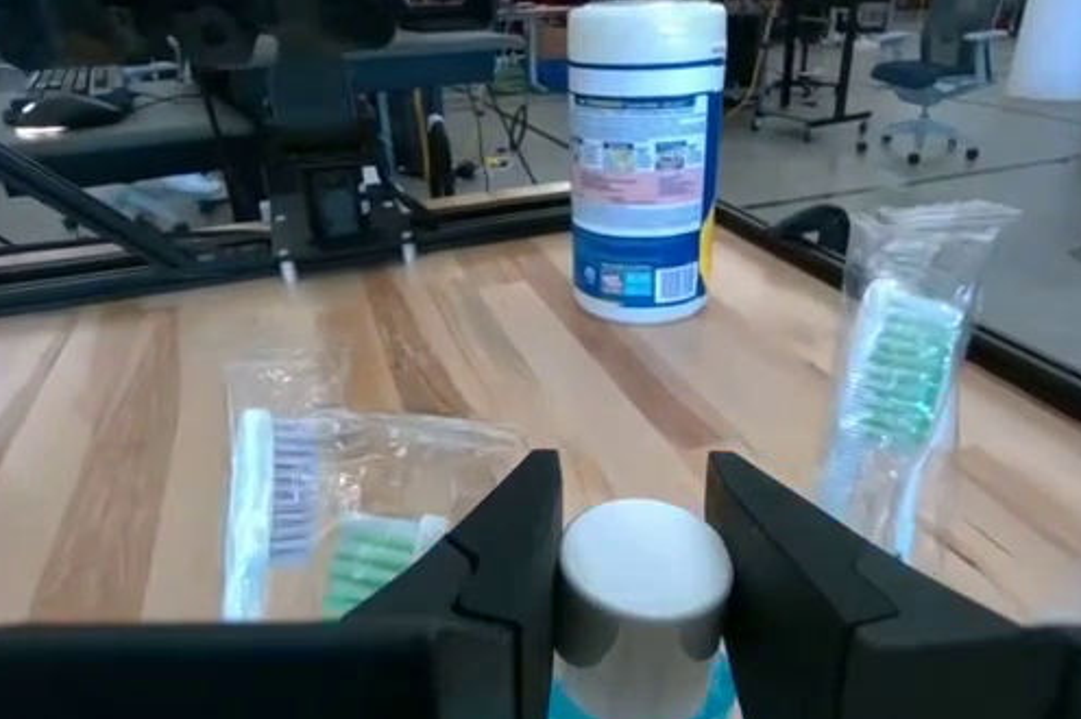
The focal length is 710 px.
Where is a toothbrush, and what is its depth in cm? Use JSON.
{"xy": [907, 327], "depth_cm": 12.7}
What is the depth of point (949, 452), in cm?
38.3
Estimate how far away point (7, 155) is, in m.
0.529
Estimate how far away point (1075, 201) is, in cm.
361.6
